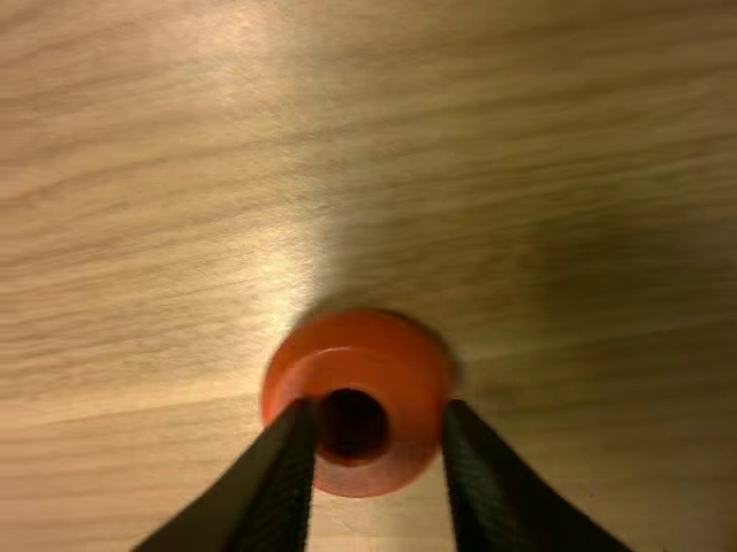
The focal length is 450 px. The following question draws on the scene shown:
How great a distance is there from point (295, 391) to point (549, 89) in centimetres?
8.2

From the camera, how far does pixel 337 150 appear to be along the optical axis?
99 millimetres

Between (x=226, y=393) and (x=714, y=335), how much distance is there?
0.120 m

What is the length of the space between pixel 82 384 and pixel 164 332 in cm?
3.1

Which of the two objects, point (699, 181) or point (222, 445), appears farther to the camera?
point (222, 445)

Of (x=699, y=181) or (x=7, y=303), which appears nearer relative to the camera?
(x=699, y=181)

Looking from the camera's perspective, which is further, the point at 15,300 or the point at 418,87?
the point at 15,300

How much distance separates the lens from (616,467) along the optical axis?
114 millimetres

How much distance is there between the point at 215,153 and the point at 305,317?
4.4 cm

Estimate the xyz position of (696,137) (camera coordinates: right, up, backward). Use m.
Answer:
(0.067, 0.028, -0.092)

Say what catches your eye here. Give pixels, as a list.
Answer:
- orange ring (392, 373)

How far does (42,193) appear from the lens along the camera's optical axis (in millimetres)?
108

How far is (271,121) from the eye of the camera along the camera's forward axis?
3.91 inches

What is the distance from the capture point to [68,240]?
0.111 meters

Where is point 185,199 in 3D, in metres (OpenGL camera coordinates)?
(-0.044, 0.017, -0.106)

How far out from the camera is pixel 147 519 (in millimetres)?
133

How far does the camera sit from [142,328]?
0.116 meters

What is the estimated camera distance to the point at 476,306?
0.106 meters
